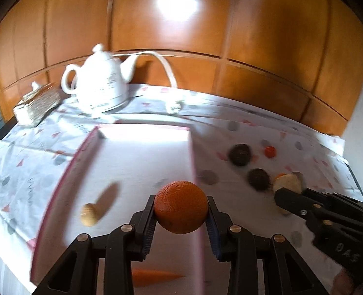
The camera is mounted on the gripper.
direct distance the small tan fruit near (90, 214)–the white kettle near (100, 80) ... 31.0 cm.
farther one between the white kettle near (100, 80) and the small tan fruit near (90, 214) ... The white kettle.
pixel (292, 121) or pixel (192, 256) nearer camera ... Pixel (192, 256).
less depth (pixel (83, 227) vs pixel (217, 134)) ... Pixel (83, 227).
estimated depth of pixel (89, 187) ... 18.6 cm.
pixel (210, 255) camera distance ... 13.7 cm.
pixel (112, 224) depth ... 15.0 cm.
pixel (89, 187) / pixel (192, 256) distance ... 16.8 cm.
